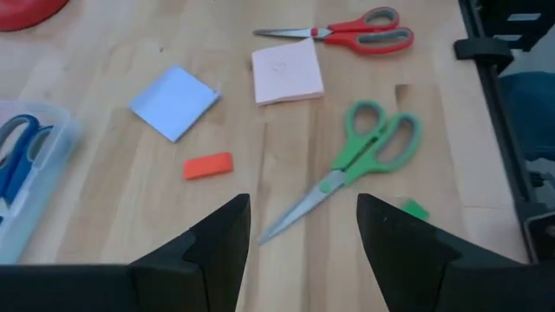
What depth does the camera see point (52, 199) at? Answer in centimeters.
Around 29.0 centimeters.

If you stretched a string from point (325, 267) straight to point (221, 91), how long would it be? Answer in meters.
Around 0.222 meters.

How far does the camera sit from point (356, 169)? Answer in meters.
Around 0.265 meters.

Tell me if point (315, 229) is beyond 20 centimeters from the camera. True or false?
True.

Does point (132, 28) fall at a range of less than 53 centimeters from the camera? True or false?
True.

